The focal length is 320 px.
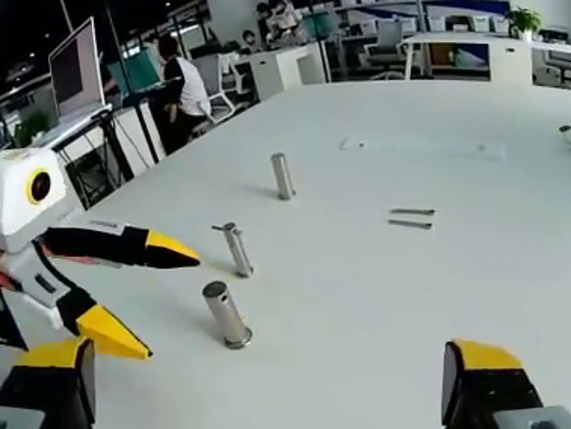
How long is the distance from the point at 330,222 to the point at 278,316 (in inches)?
5.93

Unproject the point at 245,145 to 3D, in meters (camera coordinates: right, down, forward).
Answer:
(-0.090, -0.156, 0.714)

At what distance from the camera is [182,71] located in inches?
90.12

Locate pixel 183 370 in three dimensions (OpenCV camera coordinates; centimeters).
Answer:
(-8.5, 13.7, 24.5)

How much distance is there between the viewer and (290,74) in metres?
3.606

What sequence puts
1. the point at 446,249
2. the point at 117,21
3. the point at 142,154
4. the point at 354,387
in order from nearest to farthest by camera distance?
the point at 354,387 < the point at 446,249 < the point at 117,21 < the point at 142,154

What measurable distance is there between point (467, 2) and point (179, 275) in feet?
17.960

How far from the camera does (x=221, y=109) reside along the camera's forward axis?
9.077ft

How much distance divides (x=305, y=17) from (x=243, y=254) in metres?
4.695

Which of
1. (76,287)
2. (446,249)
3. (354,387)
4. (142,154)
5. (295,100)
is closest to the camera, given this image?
(76,287)

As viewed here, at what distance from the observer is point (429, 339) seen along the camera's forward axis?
226mm

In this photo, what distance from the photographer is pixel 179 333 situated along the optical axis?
0.931ft

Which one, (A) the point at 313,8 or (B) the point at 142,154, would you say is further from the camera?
(A) the point at 313,8

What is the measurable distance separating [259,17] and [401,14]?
99.74 inches

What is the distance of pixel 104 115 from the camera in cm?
66.0

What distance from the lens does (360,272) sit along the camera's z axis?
308 mm

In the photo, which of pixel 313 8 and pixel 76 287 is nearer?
pixel 76 287

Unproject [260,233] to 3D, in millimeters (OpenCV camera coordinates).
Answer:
(-31, 24, 404)

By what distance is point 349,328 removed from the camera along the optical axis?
256 mm

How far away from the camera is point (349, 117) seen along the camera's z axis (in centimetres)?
73.5

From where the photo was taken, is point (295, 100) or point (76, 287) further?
point (295, 100)

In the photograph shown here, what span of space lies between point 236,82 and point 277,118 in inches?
125.32

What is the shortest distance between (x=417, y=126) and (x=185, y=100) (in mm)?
2259
